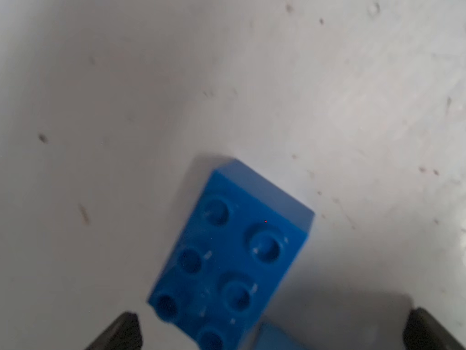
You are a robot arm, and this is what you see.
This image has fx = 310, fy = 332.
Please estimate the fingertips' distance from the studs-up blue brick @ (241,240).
1.2 in
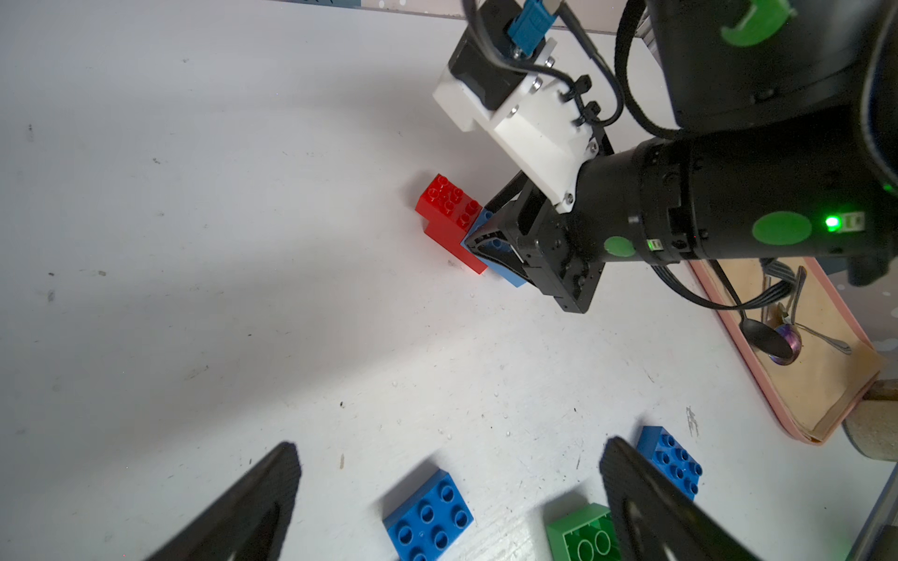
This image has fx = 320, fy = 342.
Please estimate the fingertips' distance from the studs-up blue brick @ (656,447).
10.4 in
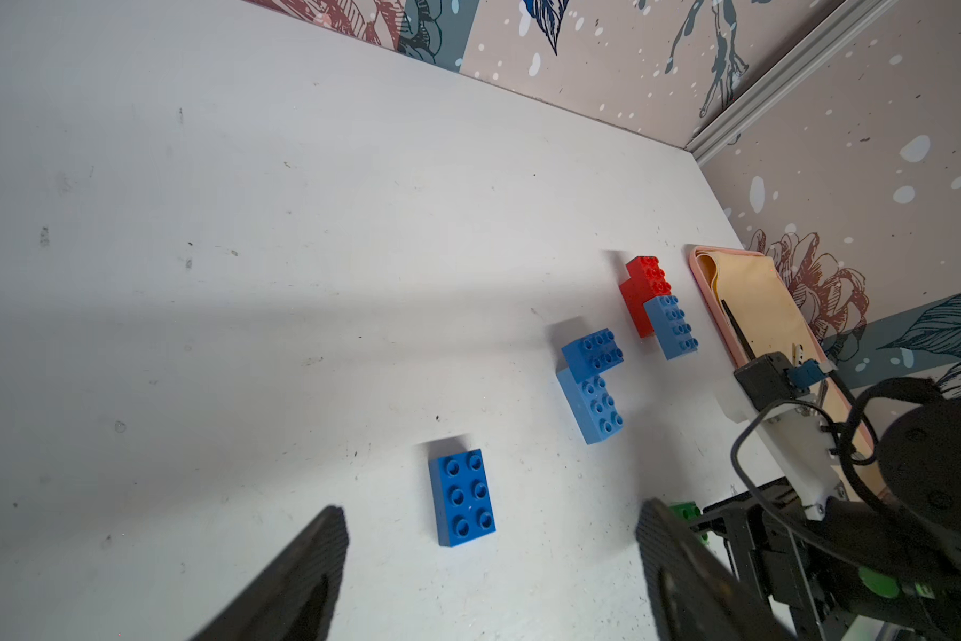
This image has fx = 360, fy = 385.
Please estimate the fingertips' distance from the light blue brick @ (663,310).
13.8 in
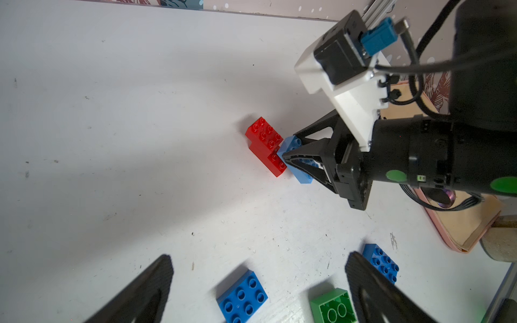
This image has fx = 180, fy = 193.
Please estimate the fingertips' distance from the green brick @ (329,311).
8.2 in
